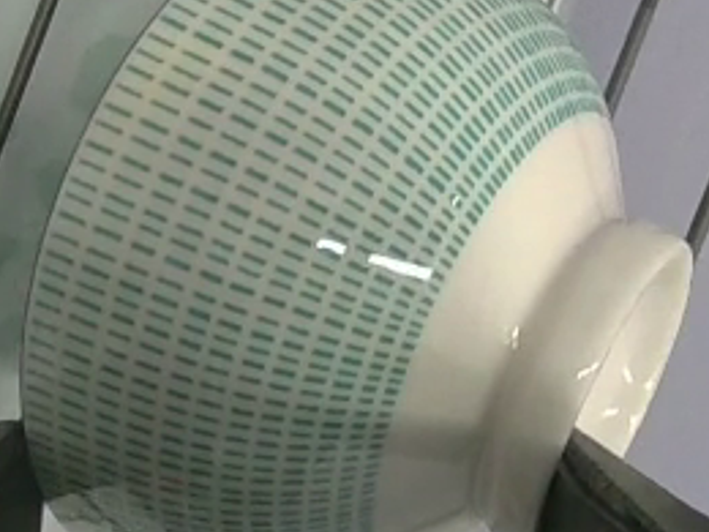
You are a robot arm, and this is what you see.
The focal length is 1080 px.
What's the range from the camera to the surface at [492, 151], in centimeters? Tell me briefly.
Approximately 12.9 centimetres.
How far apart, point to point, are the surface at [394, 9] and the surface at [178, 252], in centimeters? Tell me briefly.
Straight line: 4.0 centimetres.
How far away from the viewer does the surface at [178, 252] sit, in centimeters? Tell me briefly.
Approximately 12.1 centimetres.
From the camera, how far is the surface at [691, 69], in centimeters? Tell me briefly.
The camera is 32.6 centimetres from the surface at [691, 69].
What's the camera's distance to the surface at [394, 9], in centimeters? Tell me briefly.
That's 13.1 centimetres.
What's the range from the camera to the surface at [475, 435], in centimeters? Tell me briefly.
It's about 12.9 centimetres away.
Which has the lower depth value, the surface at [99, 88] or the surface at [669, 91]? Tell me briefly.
It's the surface at [99, 88].
